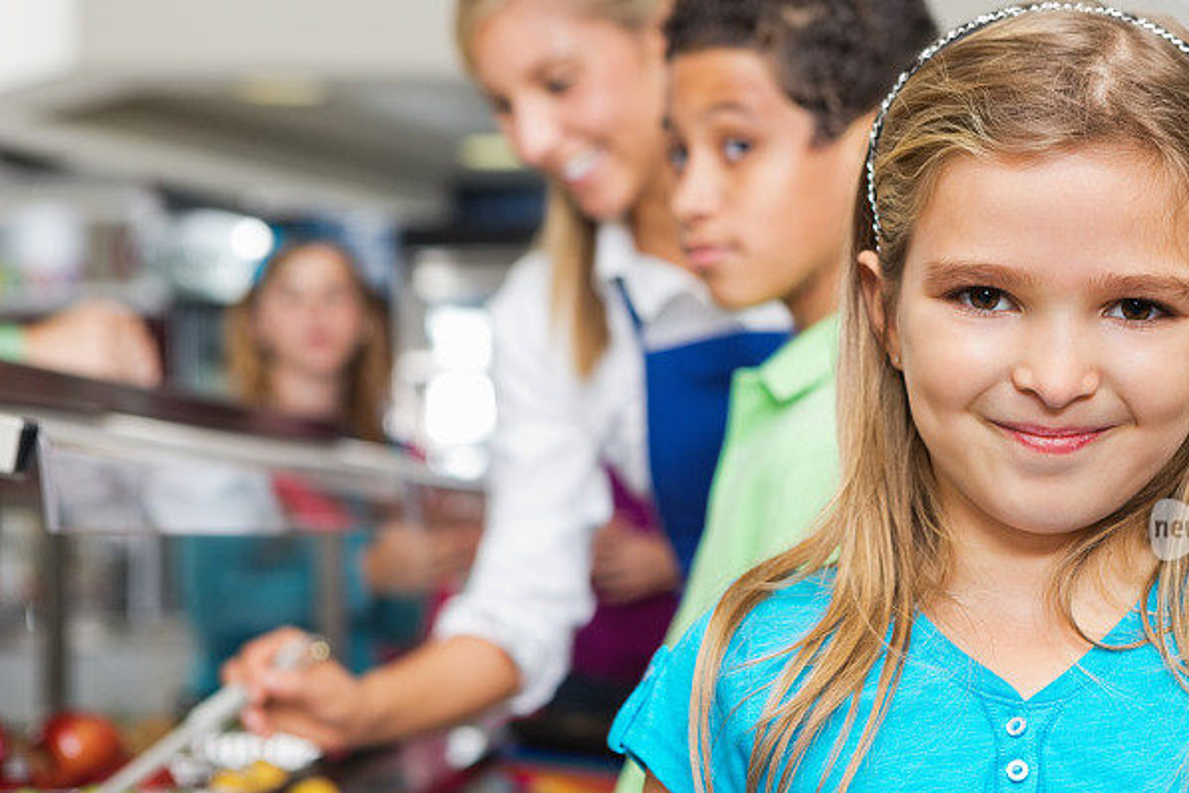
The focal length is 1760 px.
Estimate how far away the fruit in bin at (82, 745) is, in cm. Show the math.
Edge pixels: (38, 749), (125, 749)
Real span ≈ 11.7 cm
Span in pixels = 125 - 38 = 87 px
Distance = focal length * real span / span in pixels = 1760 * 11.7 / 87 = 236.7 cm
